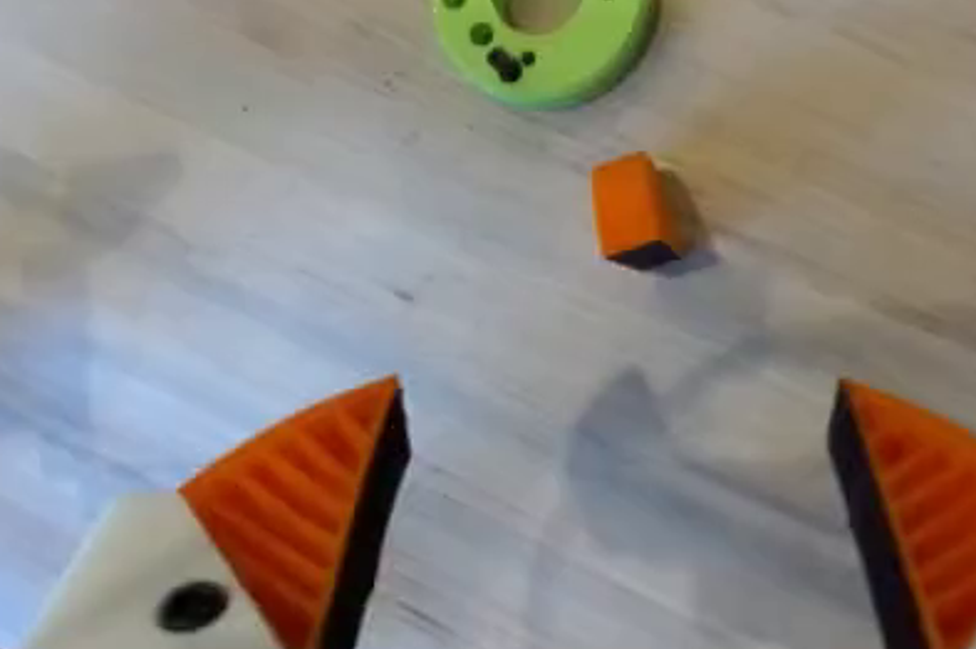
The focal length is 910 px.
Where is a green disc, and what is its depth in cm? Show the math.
Pixel: (546, 70)
Edge pixels: (434, 21), (652, 21)
Span in pixels = 652 − 434 = 218 px
Real span ≈ 8.7 cm
Distance = focal length × real span / span in pixels = 910 × 8.7 / 218 = 36.3 cm
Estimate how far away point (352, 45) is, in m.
0.388
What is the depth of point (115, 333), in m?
0.412
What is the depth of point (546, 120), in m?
0.374
